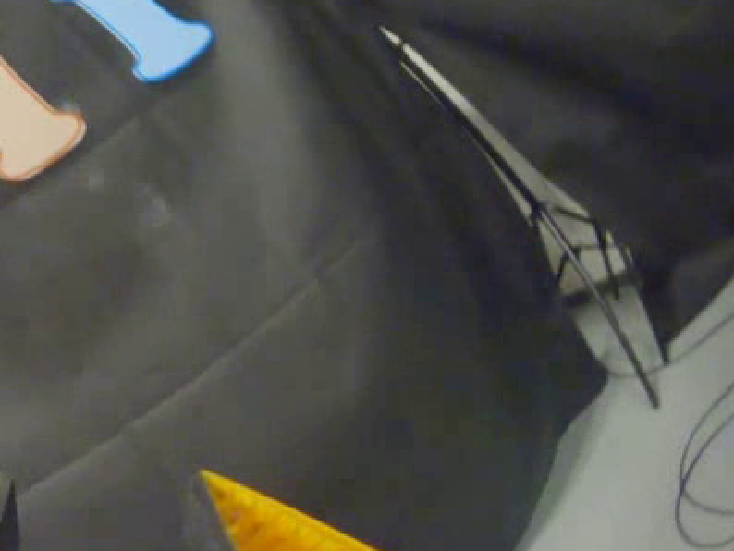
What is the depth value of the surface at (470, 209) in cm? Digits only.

101.2

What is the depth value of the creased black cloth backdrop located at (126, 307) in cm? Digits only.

71.7

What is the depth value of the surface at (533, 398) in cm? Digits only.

96.0

